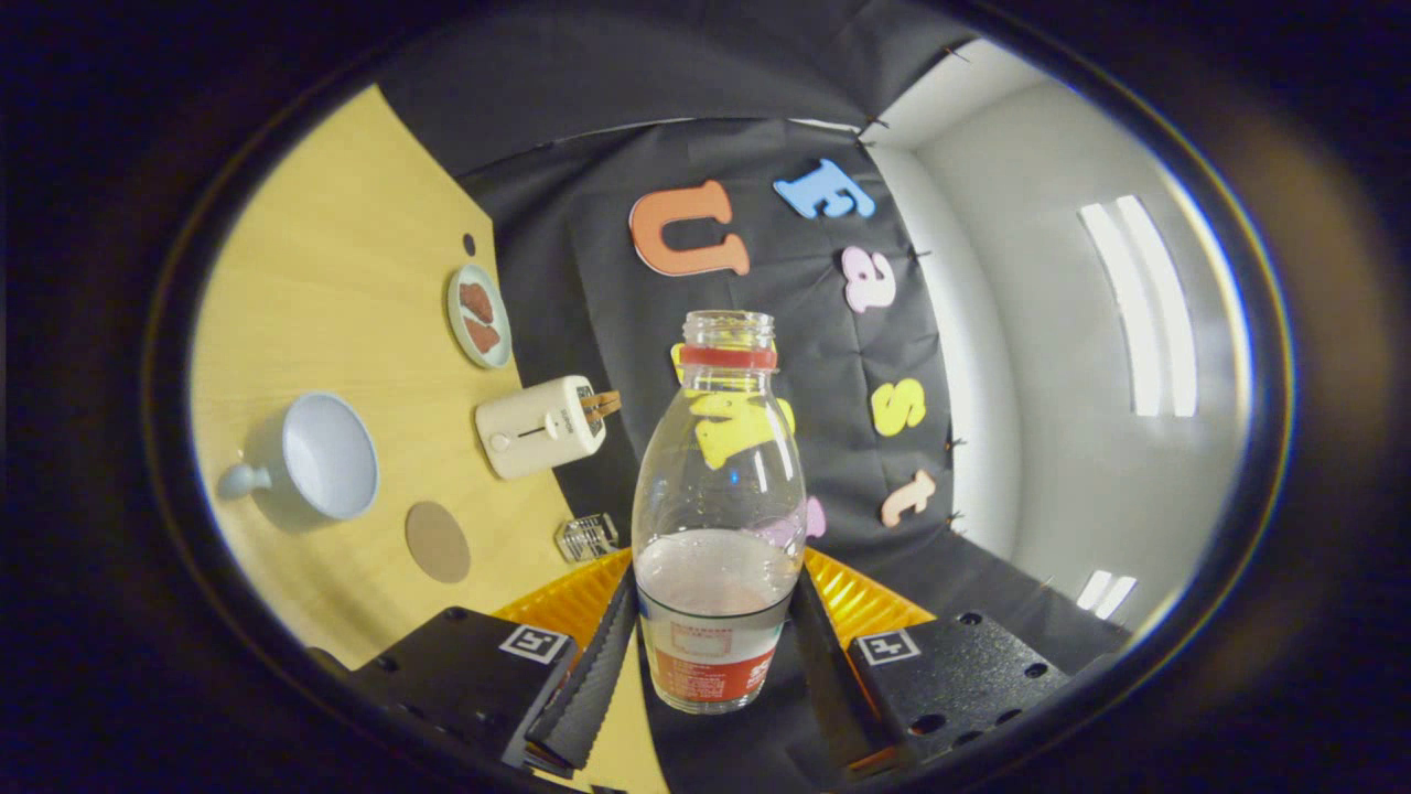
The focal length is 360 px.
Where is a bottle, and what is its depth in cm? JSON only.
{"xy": [718, 508], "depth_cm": 10.0}
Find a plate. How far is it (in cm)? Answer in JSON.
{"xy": [467, 277], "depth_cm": 49.4}
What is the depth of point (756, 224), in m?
0.902
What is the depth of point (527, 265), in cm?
72.1
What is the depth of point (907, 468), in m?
1.155
